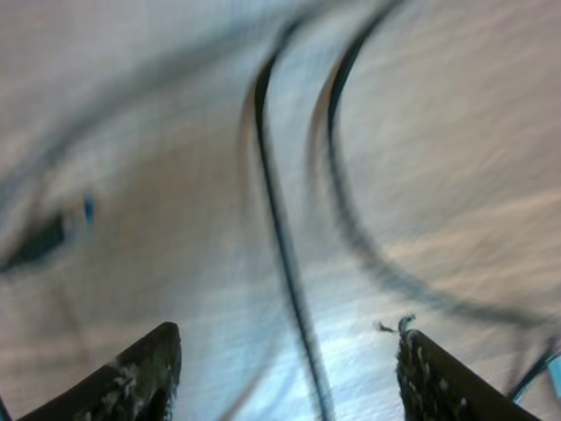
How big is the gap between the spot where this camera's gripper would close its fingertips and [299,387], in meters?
0.116

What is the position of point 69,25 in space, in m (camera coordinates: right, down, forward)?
(-0.080, -0.070, 0.146)

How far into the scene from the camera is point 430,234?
7.30 inches

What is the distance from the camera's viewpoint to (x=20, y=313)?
0.169m

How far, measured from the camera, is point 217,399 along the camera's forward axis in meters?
0.191

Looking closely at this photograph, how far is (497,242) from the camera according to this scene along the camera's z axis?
0.628 ft

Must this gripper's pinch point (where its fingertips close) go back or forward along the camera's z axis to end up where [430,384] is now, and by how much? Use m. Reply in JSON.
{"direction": "back", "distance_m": 0.022}

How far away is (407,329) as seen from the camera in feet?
0.643

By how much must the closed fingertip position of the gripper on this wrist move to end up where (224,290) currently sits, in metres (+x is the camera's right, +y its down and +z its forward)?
(-0.029, 0.003, 0.083)

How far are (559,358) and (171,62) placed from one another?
0.261 metres

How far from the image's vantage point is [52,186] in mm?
159

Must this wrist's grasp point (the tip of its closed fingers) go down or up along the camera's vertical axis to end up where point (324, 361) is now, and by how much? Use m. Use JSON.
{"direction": "down", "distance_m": 0.044}

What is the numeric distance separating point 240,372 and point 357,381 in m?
0.062

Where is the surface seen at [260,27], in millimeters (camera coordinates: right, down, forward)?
(-8, -74, 155)

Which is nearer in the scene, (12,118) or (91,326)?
(12,118)

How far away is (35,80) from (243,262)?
111 millimetres

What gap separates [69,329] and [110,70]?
0.114 meters

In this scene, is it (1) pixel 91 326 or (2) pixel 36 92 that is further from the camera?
(1) pixel 91 326

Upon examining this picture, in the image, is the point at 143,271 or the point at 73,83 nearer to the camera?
the point at 73,83

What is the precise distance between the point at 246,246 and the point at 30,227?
90 millimetres

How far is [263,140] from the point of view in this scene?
0.165 m

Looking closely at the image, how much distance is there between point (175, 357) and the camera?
0.094 metres

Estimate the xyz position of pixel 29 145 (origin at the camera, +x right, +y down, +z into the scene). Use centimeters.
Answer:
(-10.0, -2.6, 15.4)

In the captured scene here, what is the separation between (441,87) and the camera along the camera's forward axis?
169 millimetres

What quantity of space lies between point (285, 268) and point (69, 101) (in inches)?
4.50
